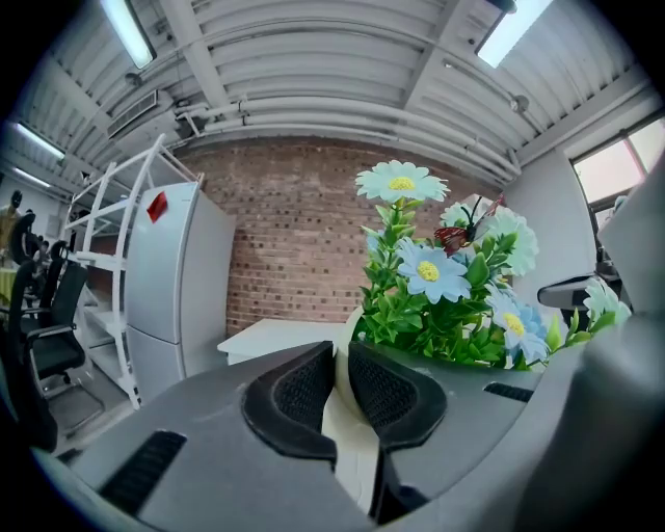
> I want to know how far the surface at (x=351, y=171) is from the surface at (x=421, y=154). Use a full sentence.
distance from the surface at (x=351, y=171) to the surface at (x=421, y=154) is roughly 93 cm
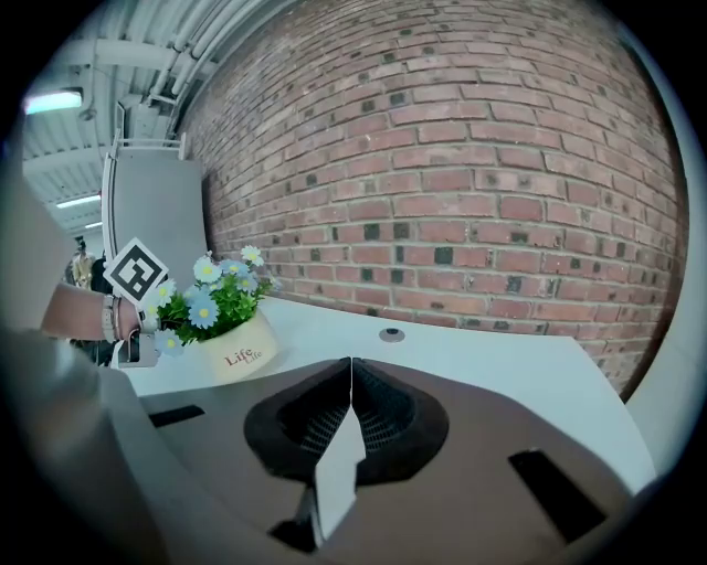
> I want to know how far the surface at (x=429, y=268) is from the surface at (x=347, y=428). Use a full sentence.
distance from the surface at (x=429, y=268) to the surface at (x=347, y=428) is roughly 36 cm
